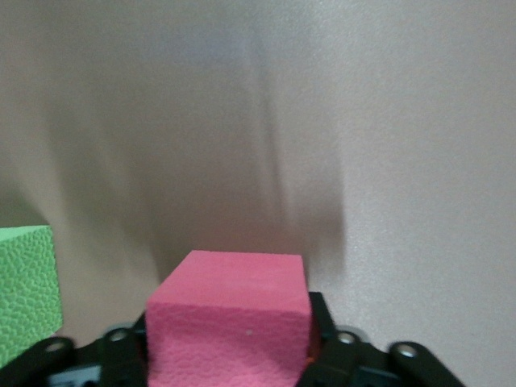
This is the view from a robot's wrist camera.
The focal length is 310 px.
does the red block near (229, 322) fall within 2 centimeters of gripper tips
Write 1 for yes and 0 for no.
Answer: 0
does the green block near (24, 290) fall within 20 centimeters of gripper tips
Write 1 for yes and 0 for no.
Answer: 1
